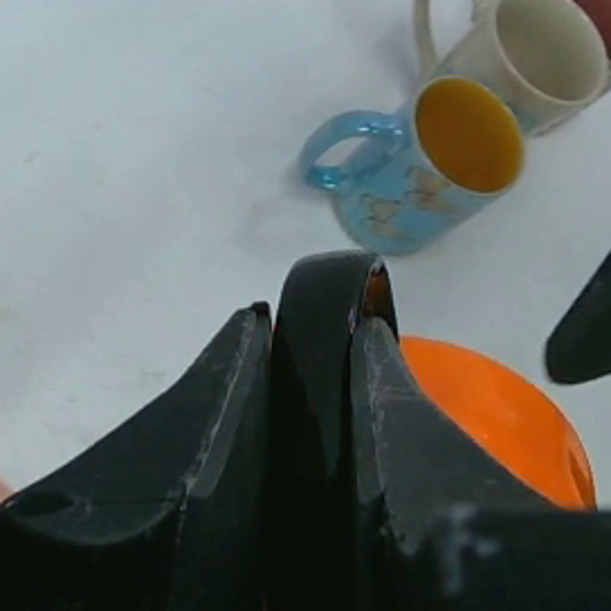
Query: To keep a napkin apart from the shell mug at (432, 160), which side of the photo, left or right, should it be placed on?
Result: left
Query: Which way should I slide the crop box to centre the shell mug, left or right?
Result: right
